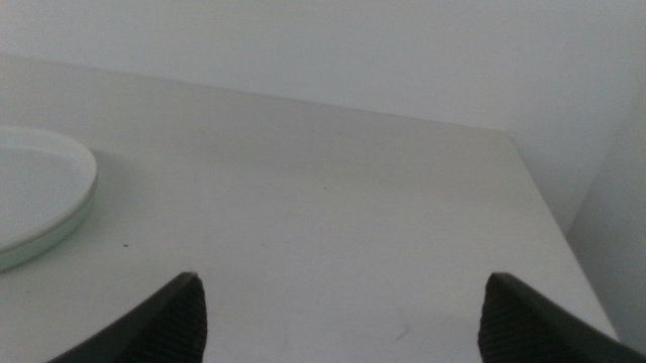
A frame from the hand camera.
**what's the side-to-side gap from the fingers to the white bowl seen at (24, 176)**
Roughly 25.9cm to the left.

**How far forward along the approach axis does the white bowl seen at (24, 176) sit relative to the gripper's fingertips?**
Roughly 26.1cm.

